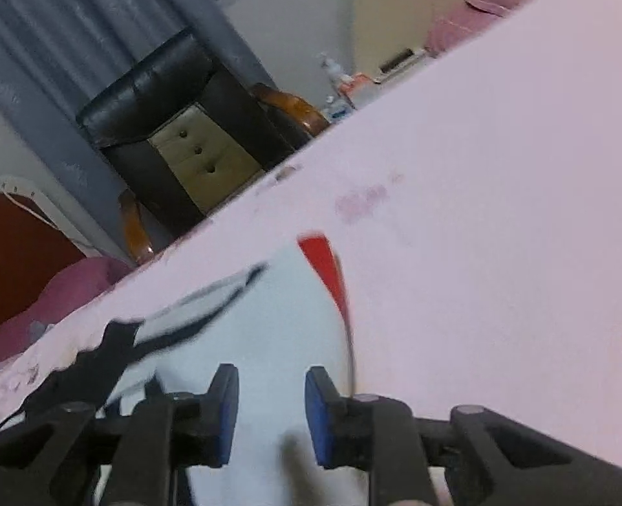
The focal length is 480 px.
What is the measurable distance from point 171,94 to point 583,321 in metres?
1.318

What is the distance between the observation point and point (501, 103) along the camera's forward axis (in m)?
0.329

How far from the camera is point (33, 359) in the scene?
46.8 cm

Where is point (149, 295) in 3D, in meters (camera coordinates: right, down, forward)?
(-0.144, 0.038, 0.413)

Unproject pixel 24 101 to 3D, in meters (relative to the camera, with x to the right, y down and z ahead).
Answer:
(-0.930, -0.510, 1.327)

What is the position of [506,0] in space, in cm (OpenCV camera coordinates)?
(63.9, -80.5, 130.3)

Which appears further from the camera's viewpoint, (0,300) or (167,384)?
(0,300)

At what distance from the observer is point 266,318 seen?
28.4 centimetres

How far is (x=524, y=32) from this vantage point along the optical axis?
0.384 meters

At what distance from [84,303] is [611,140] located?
1541 millimetres

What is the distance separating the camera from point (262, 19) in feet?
4.909

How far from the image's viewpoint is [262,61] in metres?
1.558

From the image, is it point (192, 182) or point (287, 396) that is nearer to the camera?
point (287, 396)

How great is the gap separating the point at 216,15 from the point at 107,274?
959 mm

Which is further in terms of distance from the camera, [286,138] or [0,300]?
[0,300]

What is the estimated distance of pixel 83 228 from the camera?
1.661m

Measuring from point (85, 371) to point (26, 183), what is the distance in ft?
4.851

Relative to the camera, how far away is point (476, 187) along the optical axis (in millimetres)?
282

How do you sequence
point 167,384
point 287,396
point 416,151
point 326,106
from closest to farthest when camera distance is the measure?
point 287,396 < point 167,384 < point 416,151 < point 326,106

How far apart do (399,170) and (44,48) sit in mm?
1409

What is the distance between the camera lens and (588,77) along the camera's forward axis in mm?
286

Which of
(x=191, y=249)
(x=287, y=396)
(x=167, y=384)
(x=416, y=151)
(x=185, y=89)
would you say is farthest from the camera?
(x=185, y=89)

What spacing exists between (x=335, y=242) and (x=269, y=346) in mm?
93
